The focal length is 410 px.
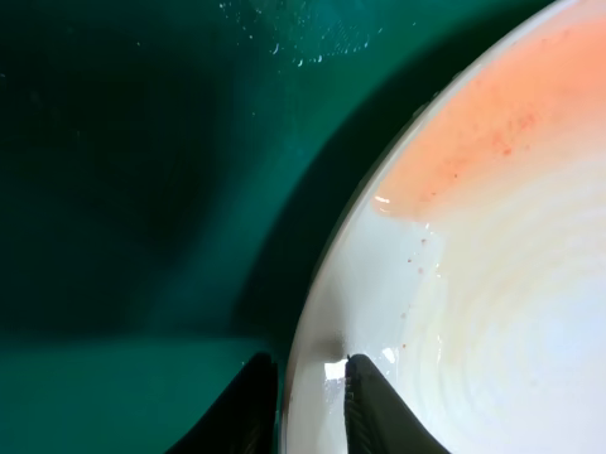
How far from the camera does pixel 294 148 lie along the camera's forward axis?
88mm

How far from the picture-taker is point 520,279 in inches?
4.47

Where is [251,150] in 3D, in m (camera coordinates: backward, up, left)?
(-0.085, 0.016, 0.011)

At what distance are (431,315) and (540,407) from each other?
0.205 ft

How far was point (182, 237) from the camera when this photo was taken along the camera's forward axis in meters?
0.088

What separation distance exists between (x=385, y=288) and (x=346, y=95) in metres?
0.048

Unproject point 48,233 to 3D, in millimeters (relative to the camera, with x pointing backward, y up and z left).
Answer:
(-80, -1, 50)

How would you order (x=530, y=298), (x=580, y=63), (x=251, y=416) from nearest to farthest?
1. (x=251, y=416)
2. (x=580, y=63)
3. (x=530, y=298)

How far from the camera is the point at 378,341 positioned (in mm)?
107

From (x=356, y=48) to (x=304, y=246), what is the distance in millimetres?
45

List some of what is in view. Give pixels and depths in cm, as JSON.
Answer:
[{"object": "teal tray", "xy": [283, 46], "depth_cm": 7.9}]

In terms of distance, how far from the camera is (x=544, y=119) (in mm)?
98

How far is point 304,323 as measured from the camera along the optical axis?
0.099 meters

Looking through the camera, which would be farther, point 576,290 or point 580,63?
point 576,290

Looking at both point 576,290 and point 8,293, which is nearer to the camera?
point 8,293

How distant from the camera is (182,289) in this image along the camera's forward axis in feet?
0.301

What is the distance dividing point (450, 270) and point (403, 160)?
3.3 centimetres

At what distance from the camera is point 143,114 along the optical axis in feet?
0.252
